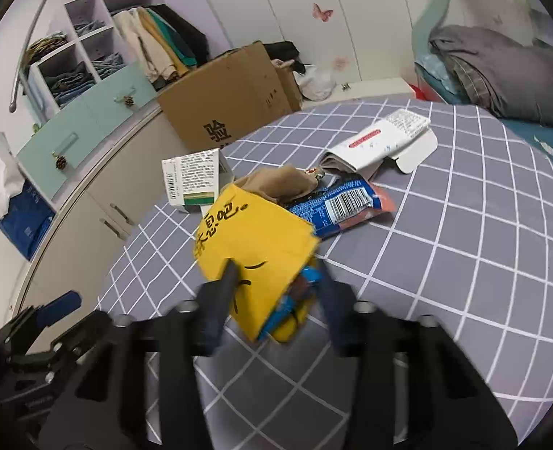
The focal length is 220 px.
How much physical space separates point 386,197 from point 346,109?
0.640 ft

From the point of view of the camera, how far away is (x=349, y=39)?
3.030 feet

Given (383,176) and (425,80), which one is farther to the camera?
(425,80)

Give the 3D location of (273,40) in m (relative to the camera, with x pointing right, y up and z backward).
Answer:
(-0.019, 1.126, -1.031)

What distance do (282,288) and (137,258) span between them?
21.6 centimetres

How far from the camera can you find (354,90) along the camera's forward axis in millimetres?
1044

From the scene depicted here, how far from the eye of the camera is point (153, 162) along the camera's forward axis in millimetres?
838

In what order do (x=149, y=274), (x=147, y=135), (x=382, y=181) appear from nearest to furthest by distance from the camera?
1. (x=382, y=181)
2. (x=149, y=274)
3. (x=147, y=135)

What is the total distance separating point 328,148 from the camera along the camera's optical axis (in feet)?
0.741

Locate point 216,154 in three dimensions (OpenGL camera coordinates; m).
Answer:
(-0.061, 0.071, -0.215)

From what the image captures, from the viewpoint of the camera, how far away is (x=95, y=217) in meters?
0.604

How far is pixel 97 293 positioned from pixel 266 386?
2.670 ft

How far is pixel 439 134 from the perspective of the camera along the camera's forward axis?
6.86 inches

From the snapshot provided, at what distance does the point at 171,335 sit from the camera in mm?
63

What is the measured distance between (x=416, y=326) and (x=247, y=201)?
0.116 metres

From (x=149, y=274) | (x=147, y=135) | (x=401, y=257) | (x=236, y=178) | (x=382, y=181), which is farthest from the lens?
(x=147, y=135)

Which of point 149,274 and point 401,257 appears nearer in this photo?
point 401,257

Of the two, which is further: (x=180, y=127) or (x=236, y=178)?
(x=180, y=127)

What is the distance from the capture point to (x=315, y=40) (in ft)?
3.215

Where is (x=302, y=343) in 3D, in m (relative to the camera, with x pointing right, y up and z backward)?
(0.015, -0.070, -0.117)

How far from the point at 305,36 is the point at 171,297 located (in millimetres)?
1452

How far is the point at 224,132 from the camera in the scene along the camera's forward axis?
0.869 m

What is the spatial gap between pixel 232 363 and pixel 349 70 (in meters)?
1.502
